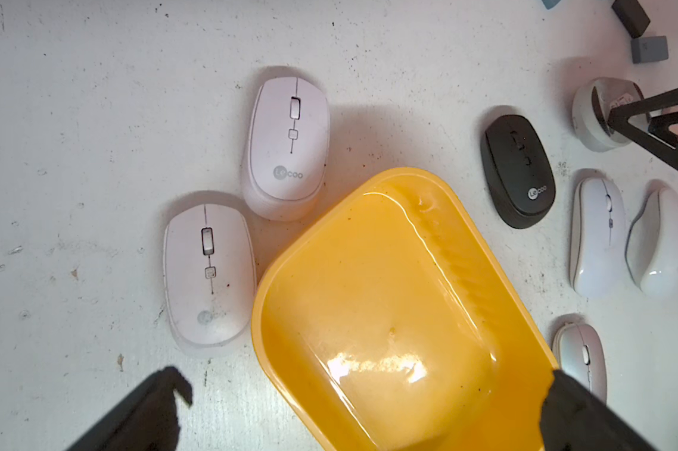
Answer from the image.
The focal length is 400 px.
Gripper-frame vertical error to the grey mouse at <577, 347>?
Down 22.9 cm.
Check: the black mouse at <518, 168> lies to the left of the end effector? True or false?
False
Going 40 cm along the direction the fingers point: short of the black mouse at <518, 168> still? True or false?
False
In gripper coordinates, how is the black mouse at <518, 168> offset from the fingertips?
Right 14.2 cm, then down 7.0 cm, then forward 25.5 cm.
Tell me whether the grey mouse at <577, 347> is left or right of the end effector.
Right!
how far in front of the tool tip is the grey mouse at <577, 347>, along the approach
Approximately 21.1 cm.
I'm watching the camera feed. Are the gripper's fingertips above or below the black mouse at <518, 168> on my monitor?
Below.
